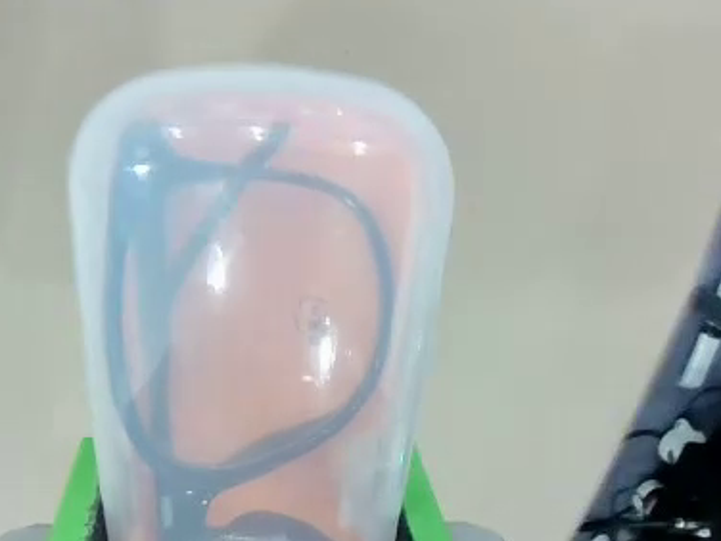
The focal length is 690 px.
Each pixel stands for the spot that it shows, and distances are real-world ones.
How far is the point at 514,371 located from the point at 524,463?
2.10 inches

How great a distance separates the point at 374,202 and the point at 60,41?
0.175 m

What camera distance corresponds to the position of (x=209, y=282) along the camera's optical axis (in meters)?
0.098

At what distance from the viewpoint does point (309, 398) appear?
105mm

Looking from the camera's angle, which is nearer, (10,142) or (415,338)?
(415,338)

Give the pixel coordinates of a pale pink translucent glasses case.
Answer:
[257,378]

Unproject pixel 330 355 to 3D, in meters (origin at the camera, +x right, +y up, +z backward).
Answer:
(-0.004, -0.013, -0.104)

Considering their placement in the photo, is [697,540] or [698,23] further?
[697,540]

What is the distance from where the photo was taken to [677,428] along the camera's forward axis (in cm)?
141.5

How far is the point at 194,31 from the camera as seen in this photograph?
8.96 inches

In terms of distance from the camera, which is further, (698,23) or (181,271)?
(698,23)

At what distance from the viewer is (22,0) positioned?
210 mm

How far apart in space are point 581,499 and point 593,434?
0.041 m

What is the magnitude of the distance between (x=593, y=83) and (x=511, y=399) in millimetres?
143

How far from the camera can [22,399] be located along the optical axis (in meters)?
0.262

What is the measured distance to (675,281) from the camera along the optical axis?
0.304m

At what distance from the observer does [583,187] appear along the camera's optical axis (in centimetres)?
27.8

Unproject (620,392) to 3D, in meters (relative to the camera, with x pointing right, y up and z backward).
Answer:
(0.127, -0.058, -0.319)
